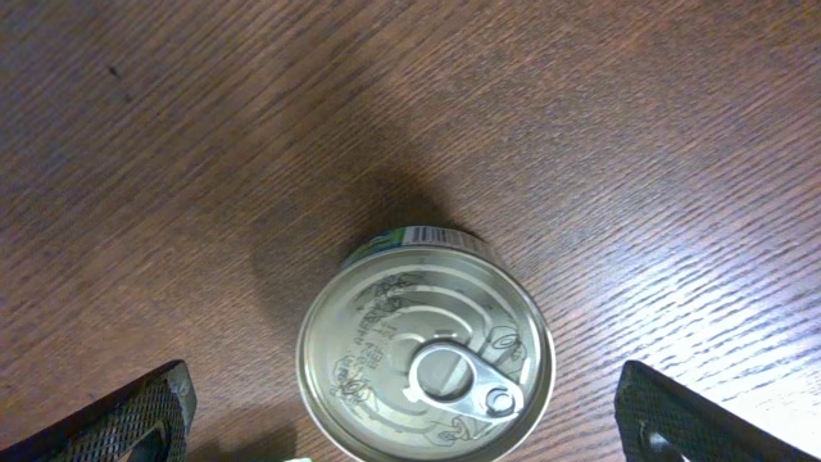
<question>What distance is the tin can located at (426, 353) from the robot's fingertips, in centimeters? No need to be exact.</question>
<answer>3 centimeters.</answer>
